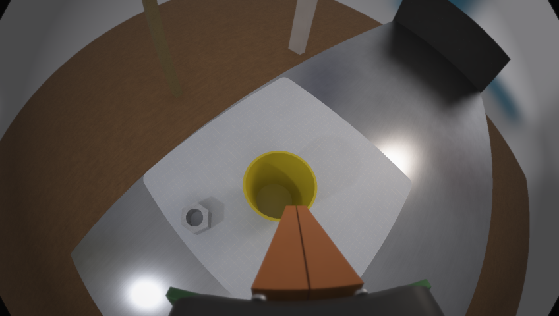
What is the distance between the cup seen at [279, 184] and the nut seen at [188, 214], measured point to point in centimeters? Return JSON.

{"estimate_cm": 13.9}

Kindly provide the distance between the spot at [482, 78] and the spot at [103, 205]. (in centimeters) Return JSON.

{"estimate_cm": 265.5}

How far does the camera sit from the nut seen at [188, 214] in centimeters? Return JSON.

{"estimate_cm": 24.1}

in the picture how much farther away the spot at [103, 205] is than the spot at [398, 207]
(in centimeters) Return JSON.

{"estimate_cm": 66.5}

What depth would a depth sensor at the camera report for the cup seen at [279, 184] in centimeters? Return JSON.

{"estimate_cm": 28.5}

